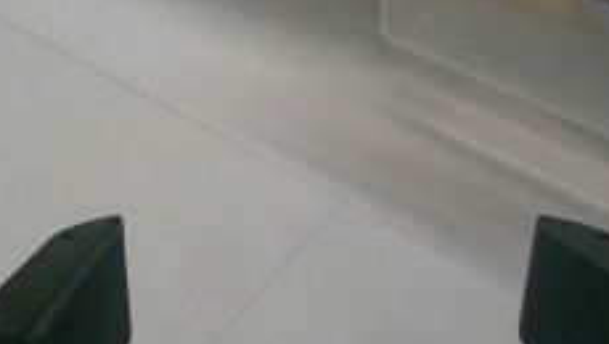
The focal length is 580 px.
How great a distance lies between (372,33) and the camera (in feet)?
0.816

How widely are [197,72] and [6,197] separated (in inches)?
3.50

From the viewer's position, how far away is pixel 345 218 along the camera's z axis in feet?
0.613

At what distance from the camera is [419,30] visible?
9.68 inches

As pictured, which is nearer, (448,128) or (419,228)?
(419,228)

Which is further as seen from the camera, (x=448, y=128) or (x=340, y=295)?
(x=448, y=128)

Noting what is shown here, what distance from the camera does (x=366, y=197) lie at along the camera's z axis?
19.2 centimetres

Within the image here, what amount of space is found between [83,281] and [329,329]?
0.098 meters

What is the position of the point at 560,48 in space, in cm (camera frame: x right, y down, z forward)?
(9.8, -4.7, 23.2)

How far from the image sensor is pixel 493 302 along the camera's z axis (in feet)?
0.540

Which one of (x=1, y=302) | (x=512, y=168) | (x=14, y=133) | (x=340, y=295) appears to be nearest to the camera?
(x=1, y=302)

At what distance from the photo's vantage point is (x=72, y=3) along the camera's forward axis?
0.280m

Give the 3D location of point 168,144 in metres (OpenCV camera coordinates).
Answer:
(-0.051, -0.010, 0.214)

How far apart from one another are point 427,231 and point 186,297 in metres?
0.078

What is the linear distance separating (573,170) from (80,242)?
16.3cm

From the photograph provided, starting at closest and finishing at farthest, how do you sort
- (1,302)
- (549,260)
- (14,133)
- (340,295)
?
(1,302) → (549,260) → (340,295) → (14,133)

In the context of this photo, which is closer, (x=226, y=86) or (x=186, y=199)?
(x=186, y=199)

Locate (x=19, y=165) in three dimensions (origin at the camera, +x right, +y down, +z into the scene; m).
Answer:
(-0.107, -0.003, 0.212)

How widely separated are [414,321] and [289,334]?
0.036 metres

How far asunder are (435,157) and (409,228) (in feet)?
0.104

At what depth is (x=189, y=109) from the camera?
8.87 inches

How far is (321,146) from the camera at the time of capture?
0.208 meters

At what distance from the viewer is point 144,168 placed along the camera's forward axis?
207 mm
